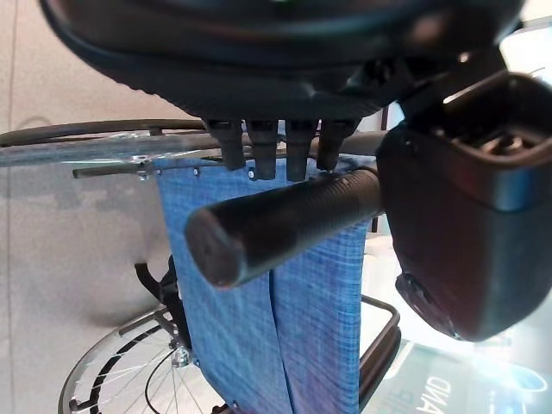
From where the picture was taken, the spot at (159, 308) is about 78.8 centimeters away.
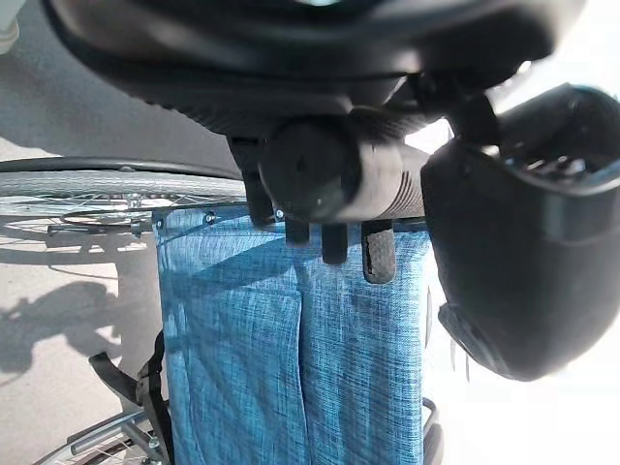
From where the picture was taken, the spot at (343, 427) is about 22.3 centimeters away.
